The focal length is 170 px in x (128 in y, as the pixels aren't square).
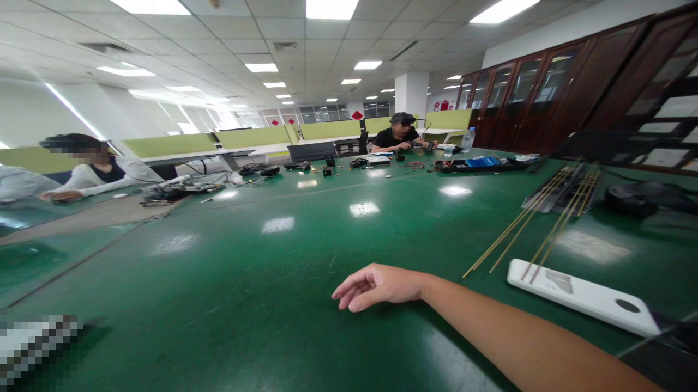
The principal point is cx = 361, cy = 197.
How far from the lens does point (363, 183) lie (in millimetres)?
884

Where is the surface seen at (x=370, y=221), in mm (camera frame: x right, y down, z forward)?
(28, 102, 537)

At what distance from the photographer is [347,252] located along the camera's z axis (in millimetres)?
423

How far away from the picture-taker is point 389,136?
1.673m

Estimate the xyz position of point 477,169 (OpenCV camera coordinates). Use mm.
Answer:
(619, -199, 912)

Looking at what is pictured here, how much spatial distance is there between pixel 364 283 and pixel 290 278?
16.9cm

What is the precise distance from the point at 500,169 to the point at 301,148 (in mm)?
1585

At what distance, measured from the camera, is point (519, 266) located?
316 mm

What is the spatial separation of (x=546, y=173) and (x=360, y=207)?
933 millimetres

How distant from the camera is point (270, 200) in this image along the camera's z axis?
0.784m

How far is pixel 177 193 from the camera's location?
913 mm

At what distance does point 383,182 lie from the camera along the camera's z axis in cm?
88.2

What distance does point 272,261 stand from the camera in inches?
16.17

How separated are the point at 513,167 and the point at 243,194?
4.718 feet

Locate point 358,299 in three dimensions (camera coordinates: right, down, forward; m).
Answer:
(-0.005, 0.195, 0.243)

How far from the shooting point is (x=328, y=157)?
126.2 centimetres
